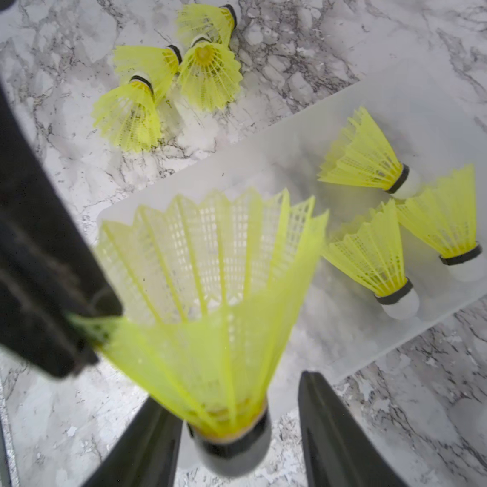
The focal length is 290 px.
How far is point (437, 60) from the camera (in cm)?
30.2
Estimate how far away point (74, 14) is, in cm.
37.3
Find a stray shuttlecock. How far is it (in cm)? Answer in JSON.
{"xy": [364, 250], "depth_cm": 19.6}
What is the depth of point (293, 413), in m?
0.21
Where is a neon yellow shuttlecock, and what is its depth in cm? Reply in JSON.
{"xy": [207, 21], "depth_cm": 28.8}
